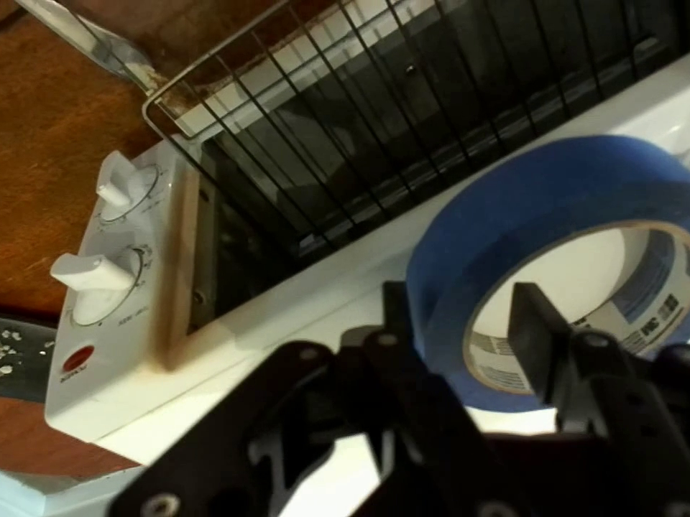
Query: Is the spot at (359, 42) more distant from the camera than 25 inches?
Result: nope
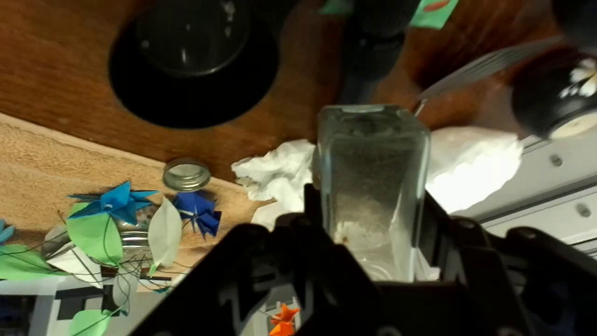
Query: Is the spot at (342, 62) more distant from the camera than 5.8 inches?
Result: yep
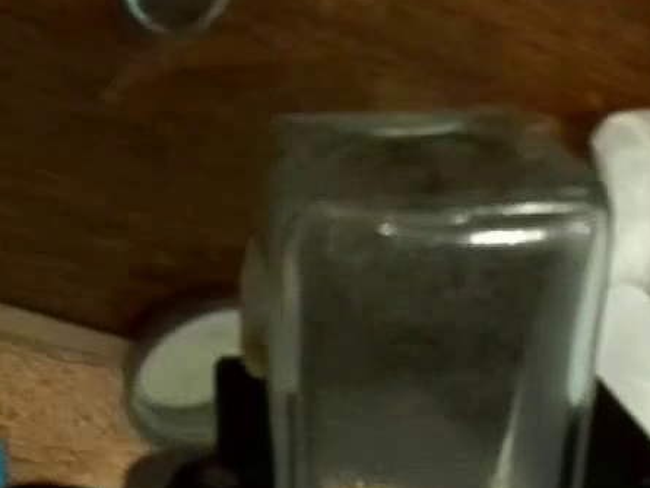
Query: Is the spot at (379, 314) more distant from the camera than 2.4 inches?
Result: yep
